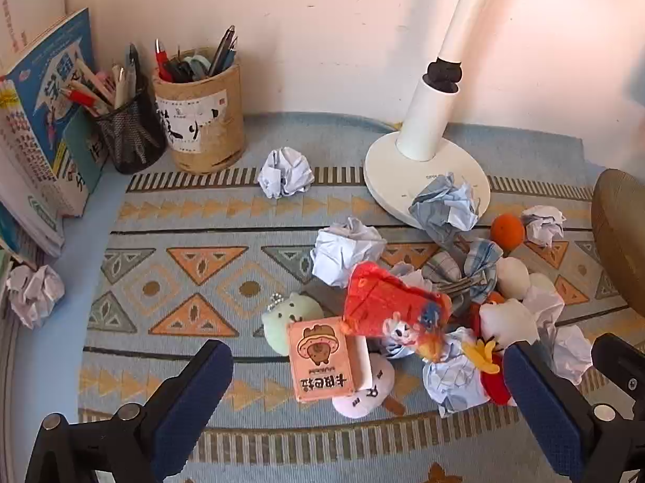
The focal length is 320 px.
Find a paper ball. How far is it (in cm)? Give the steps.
Location: (285, 172)
Edges: (276, 148), (291, 196)
Span in the image = sqrt((291 - 276)^2 + (196 - 148)^2) = 50 px
True span ≈ 5.2 cm
Depth = focal length * true span / span in the image = 320 * 5.2 / 50 = 33.3 cm
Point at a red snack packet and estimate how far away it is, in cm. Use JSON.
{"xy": [390, 304], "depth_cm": 22.2}
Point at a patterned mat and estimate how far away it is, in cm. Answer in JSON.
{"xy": [169, 262], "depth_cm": 27.5}
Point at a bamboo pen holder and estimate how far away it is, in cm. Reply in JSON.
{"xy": [204, 120], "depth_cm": 27.7}
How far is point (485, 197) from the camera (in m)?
0.370
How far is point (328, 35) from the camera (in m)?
0.306
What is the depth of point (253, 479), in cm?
19.3
